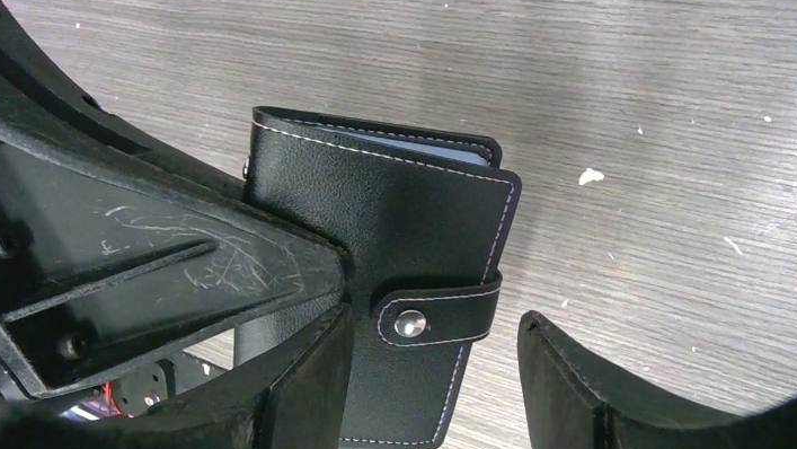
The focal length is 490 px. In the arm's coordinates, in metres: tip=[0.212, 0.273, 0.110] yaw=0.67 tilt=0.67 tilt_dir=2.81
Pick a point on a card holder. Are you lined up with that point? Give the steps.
Card holder: pixel (401, 191)
Spot straight below the gripper: (435, 320)
Offset right in the image ~ -0.008 m
Offset up in the image ~ 0.041 m
Image right, in the arm's axes = (cos(yaw), sin(yaw)) = (cos(0.67), sin(0.67)) = (0.784, 0.621)
Image up, in the arm's axes = (-sin(yaw), cos(yaw)) = (-0.621, 0.784)
Move = offset right * image right + offset up * image up = -0.008 * (0.784, 0.621) + 0.041 * (-0.621, 0.784) = (-0.032, 0.027) m
New position = tip + move = (0.212, 0.273) + (-0.032, 0.027) = (0.180, 0.300) m
Distance to move = sqrt((-0.032)**2 + 0.027**2) = 0.042 m
Lined up (within 0.02 m)? 0.042 >= 0.02, so no
